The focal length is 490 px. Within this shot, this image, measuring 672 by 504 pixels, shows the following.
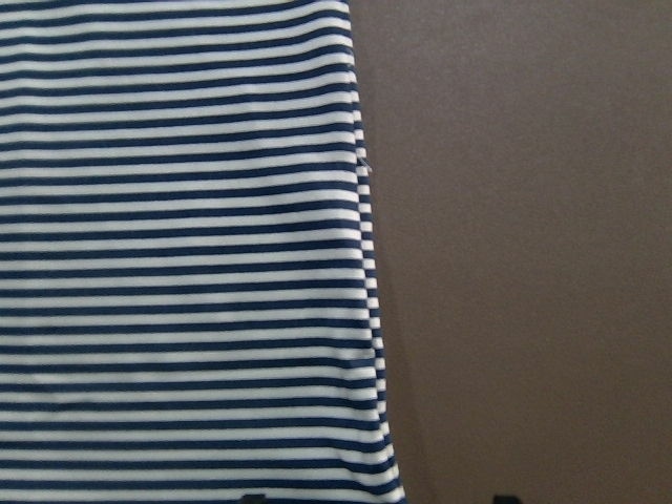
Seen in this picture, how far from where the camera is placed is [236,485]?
0.518 feet

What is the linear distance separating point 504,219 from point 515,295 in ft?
0.086

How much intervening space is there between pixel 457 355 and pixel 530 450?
0.039 meters

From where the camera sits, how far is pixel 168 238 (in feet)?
0.569

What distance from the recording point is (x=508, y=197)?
0.168 meters

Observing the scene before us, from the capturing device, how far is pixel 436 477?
6.27 inches

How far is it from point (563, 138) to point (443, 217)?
5.0 cm

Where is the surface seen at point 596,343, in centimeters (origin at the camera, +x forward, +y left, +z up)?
(16.3, -8.7, -3.1)

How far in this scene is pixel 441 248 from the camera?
0.547 ft

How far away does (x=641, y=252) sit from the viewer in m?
0.165

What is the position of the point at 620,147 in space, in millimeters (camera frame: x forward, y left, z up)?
(168, -98, 36)

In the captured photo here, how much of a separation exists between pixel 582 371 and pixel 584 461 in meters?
0.029

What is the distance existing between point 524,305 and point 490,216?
3.2cm

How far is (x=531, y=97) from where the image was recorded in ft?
0.558

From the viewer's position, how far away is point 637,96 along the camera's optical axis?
169 millimetres

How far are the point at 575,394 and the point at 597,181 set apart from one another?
73 millimetres

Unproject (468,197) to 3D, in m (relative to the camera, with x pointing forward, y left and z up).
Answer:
(0.168, -0.045, 0.018)

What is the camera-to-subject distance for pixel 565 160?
0.168 m
